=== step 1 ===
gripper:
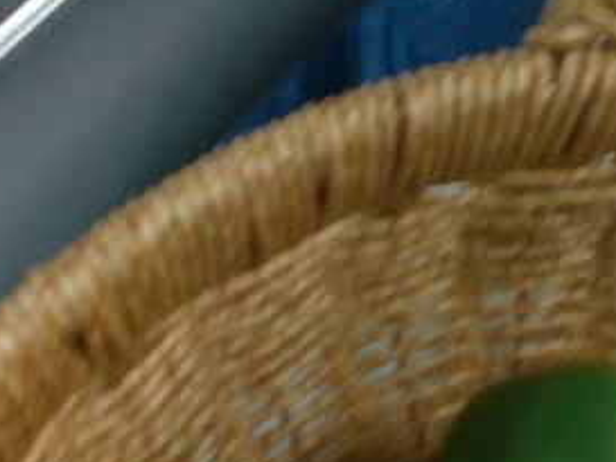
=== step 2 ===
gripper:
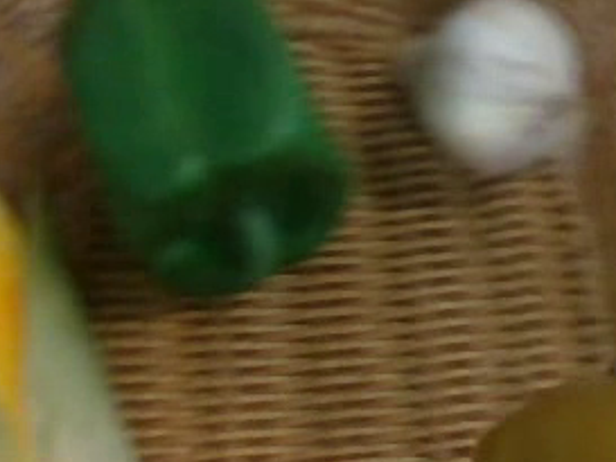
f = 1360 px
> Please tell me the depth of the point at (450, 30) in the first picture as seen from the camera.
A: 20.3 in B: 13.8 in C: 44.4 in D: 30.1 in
A
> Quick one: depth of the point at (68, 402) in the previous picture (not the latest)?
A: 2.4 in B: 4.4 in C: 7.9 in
C
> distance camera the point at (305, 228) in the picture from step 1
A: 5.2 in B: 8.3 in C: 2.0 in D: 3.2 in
B
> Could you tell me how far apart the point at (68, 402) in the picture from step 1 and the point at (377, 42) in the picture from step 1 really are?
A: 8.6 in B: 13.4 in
B
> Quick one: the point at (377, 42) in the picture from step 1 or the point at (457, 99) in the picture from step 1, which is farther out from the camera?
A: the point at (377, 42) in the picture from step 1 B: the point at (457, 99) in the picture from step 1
A
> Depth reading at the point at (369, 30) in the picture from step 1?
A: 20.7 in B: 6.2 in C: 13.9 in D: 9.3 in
A
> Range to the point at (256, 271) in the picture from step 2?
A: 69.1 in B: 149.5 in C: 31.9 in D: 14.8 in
D
